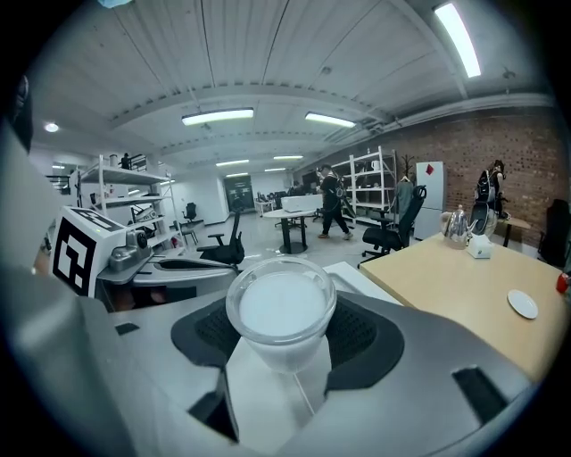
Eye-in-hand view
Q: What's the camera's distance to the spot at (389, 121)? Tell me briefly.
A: Somewhere near 2.24 m.
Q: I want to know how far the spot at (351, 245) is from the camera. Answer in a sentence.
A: It's roughly 2.42 m from the lens.
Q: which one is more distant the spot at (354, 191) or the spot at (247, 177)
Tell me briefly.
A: Farther: the spot at (247, 177)
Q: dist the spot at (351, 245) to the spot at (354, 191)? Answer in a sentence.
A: They're about 1.79 m apart.
